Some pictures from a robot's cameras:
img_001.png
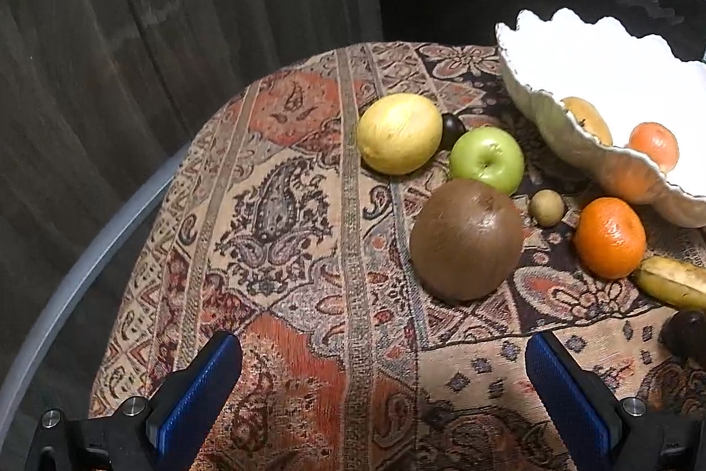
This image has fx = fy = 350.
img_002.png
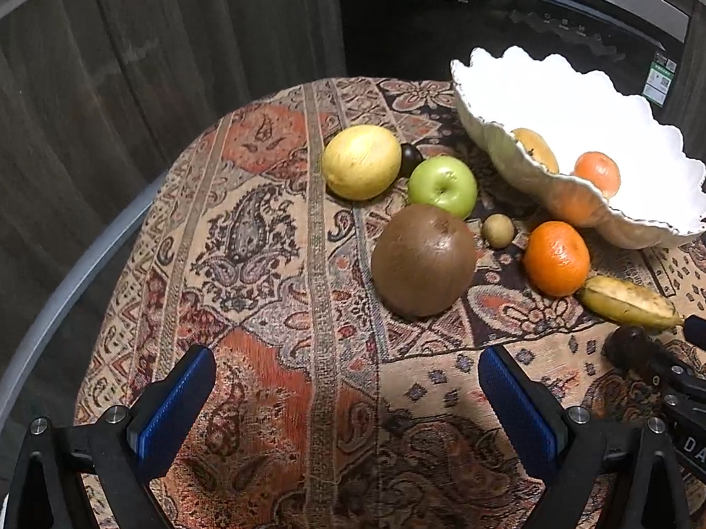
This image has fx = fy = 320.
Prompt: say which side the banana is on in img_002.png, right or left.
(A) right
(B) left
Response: A

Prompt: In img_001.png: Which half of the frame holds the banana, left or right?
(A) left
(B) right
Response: B

